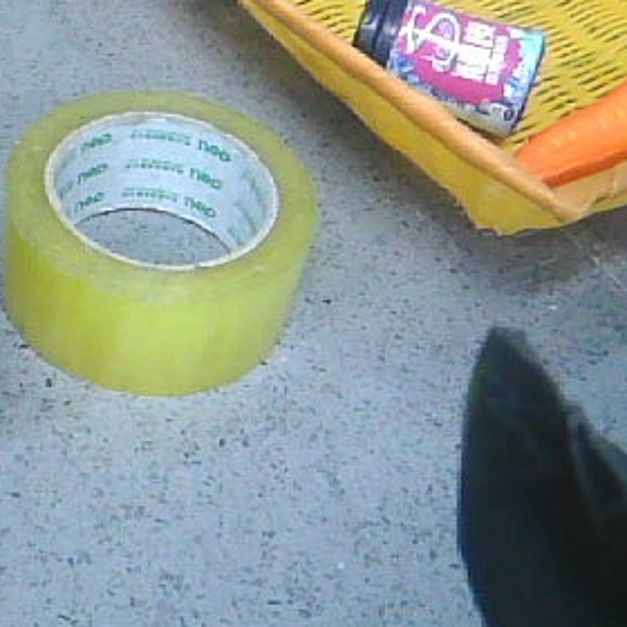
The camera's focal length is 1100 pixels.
Operator: Where should a robot be, left or right of the small can at (480,66), to pull it away from the side edge of the picture it's nearest? Format: JSON
Robot: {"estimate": "left"}
Operator: If a spotlight sweeping sideways lit the small can at (480,66) first and then the tape at (171,325), which way was it moving, right or left? Format: JSON
Robot: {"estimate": "left"}
